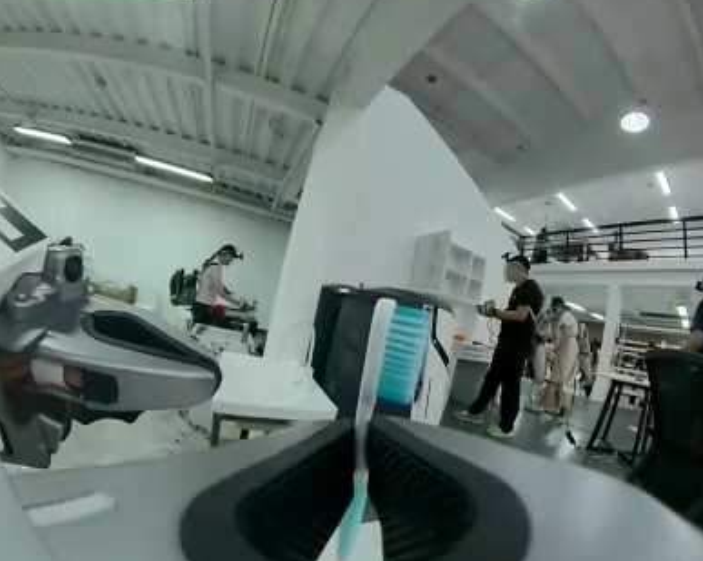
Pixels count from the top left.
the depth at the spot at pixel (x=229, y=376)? Its depth is about 1.16m.
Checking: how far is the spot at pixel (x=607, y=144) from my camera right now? Estimated at 4.04m.
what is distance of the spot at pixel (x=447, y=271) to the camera Roughly 3.02m from the viewpoint.
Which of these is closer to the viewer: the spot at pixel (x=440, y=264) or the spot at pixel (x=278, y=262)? The spot at pixel (x=440, y=264), I think.
